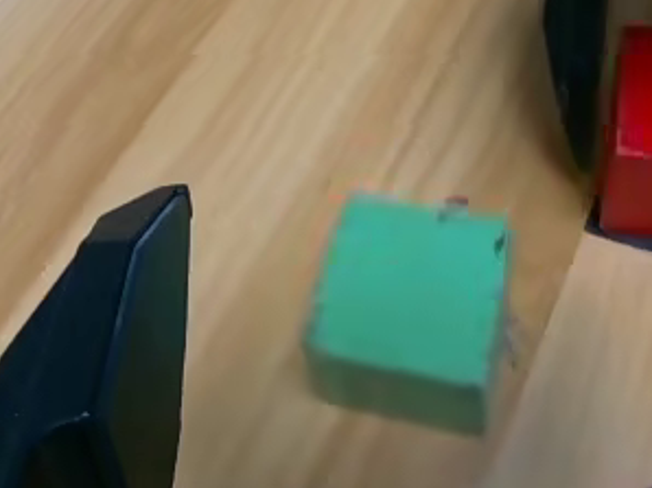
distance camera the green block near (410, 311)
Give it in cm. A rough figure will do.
It's about 19 cm away.

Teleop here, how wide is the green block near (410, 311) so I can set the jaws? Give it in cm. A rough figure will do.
Maybe 4 cm.

